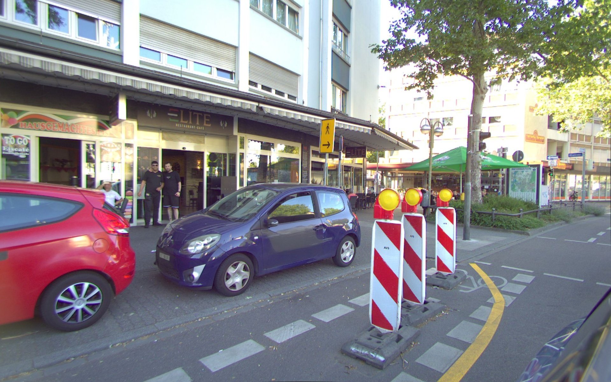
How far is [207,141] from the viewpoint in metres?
10.9

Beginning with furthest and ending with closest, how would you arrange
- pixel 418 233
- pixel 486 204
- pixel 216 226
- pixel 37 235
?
pixel 486 204, pixel 418 233, pixel 216 226, pixel 37 235

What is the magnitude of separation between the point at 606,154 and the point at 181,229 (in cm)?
4838

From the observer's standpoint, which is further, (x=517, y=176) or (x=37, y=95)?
(x=517, y=176)

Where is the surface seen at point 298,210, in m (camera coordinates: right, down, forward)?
(-0.06, 0.41, 5.72)

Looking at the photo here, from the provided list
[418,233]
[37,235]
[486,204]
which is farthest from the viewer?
[486,204]

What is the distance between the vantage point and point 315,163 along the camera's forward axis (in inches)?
609

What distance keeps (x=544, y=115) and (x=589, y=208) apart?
60.3 feet

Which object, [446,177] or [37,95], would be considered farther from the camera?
[446,177]

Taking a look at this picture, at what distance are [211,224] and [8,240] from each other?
2.09 metres

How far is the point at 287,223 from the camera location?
15.9ft

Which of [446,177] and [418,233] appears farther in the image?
[446,177]

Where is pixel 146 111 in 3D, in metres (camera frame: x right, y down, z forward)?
(-4.36, -2.05, 8.89)

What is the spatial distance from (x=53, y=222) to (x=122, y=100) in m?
5.04

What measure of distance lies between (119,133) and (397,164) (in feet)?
91.7

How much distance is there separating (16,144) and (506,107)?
3447cm

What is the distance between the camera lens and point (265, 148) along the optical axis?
11814mm

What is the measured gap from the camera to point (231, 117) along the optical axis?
34.8 feet

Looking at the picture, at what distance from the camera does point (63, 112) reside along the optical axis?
7.65m

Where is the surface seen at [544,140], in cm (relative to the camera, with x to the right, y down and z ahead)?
(2347, -435, 3050)

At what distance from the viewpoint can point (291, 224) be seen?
4.89 metres

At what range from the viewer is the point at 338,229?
18.4 ft

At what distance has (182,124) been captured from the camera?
9.54 meters
